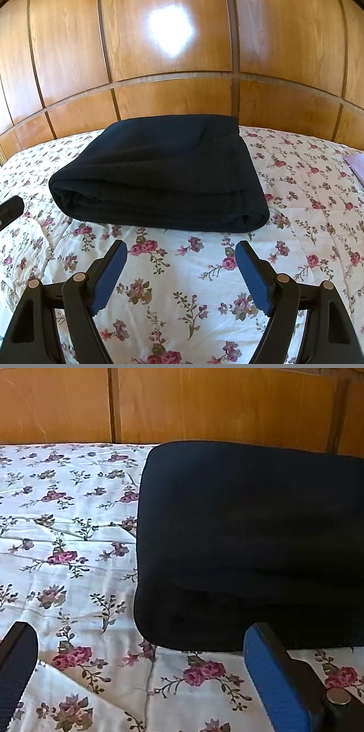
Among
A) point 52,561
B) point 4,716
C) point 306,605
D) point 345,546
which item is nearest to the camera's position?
point 4,716

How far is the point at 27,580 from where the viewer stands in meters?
0.290

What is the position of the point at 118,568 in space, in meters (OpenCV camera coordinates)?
(-0.057, 0.017, 0.305)

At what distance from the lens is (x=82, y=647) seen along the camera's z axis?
9.29 inches

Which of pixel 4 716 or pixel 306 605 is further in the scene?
pixel 306 605

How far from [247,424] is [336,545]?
365mm

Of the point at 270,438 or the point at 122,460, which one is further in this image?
the point at 270,438

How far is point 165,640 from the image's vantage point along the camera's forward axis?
22.9 cm

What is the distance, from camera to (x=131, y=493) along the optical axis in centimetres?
40.1

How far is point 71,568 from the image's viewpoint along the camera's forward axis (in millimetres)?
303

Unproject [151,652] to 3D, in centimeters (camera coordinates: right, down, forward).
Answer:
(-2.1, 7.4, 23.6)

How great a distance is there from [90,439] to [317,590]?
0.491m

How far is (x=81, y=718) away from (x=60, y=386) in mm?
522

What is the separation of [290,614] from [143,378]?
44.5 centimetres

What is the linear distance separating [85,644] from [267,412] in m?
0.463

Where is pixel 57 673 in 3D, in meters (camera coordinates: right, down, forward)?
(-0.083, 0.087, 0.213)

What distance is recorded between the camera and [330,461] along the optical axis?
0.339 meters

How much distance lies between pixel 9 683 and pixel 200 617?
5.83 inches

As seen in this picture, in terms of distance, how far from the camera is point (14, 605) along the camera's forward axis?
0.265 metres

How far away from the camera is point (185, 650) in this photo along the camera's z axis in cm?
23.6

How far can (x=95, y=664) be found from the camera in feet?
0.736

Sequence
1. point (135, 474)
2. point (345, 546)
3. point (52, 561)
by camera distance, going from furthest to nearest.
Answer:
1. point (135, 474)
2. point (52, 561)
3. point (345, 546)

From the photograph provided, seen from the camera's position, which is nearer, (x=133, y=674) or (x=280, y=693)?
(x=280, y=693)
